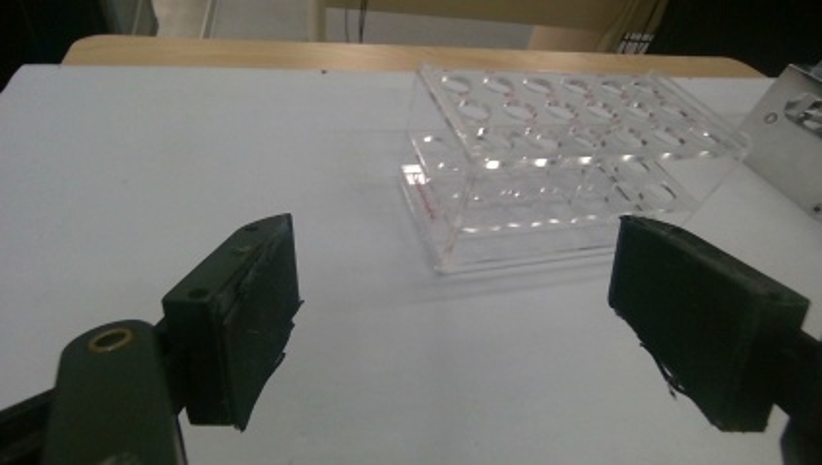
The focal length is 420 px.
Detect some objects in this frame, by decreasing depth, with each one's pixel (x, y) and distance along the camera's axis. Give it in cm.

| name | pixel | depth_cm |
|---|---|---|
| silver metal box | [784, 128] | 31.6 |
| clear acrylic tube rack | [499, 169] | 17.1 |

